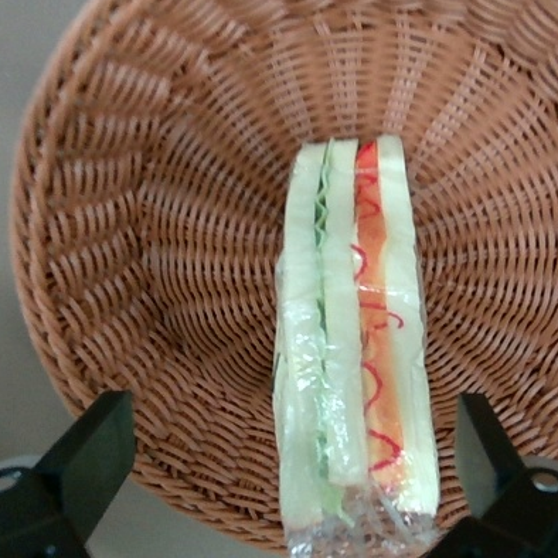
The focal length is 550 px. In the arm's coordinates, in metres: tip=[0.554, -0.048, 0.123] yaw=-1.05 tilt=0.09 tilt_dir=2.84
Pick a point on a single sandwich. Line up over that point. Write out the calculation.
Single sandwich: pixel (349, 344)
Going straight down, the gripper lands at: (304, 379)
Gap right in the picture ≈ 0.015 m
Gap up in the picture ≈ 0.008 m
Picture right, in the arm's axes = (cos(yaw), sin(yaw)) = (cos(-1.05), sin(-1.05)) = (0.498, -0.867)
Picture up, in the arm's axes = (-sin(yaw), cos(yaw)) = (0.867, 0.498)
Move = gap right * picture right + gap up * picture up = 0.015 * (0.498, -0.867) + 0.008 * (0.867, 0.498) = (0.014, -0.009) m
Goal = tip + move = (0.554, -0.048) + (0.014, -0.009) = (0.568, -0.057) m
Distance to move = sqrt(0.014^2 + (-0.009)^2) = 0.017 m
Lined up to begin with (within 0.02 m)? 0.017 < 0.02, so yes
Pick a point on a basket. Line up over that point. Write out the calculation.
Basket: pixel (164, 160)
Going straight down, the gripper lands at: (304, 379)
Gap right in the picture ≈ -0.078 m
Gap up in the picture ≈ 0.060 m
Picture right, in the arm's axes = (cos(yaw), sin(yaw)) = (cos(-1.05), sin(-1.05)) = (0.498, -0.867)
Picture up, in the arm's axes = (-sin(yaw), cos(yaw)) = (0.867, 0.498)
Move = gap right * picture right + gap up * picture up = -0.078 * (0.498, -0.867) + 0.060 * (0.867, 0.498) = (0.013, 0.098) m
Goal = tip + move = (0.554, -0.048) + (0.013, 0.098) = (0.567, 0.050) m
Distance to move = sqrt(0.013^2 + 0.098^2) = 0.099 m
Lined up to begin with (within 0.02 m)? 0.099 >= 0.02, so no
